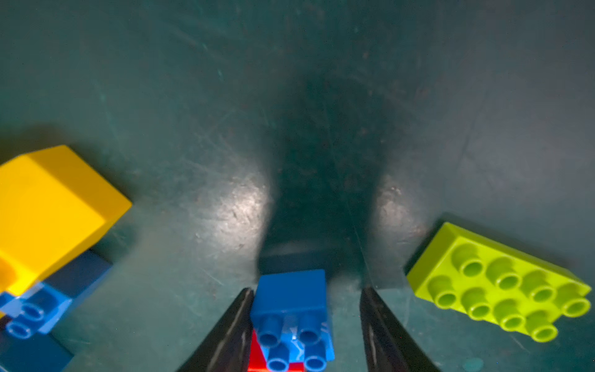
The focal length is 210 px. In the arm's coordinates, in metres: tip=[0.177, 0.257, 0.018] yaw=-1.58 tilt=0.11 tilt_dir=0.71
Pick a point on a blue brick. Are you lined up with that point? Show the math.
Blue brick: pixel (289, 293)
Going straight down, the gripper lands at: (301, 302)
Error right in the picture ~ -0.004 m
Error up in the picture ~ 0.012 m
Picture right, in the arm's axes = (cos(yaw), sin(yaw)) = (cos(-1.58), sin(-1.58)) = (-0.009, -1.000)
Picture up, in the arm's axes = (-sin(yaw), cos(yaw)) = (1.000, -0.009)
Move = error right * picture right + error up * picture up = -0.004 * (-0.009, -1.000) + 0.012 * (1.000, -0.009) = (0.012, 0.004) m
Goal = tip + move = (0.177, 0.257) + (0.012, 0.004) = (0.189, 0.261) m
Distance to move = sqrt(0.012**2 + 0.004**2) = 0.013 m
Lined up (within 0.02 m)? 0.013 < 0.02, so yes
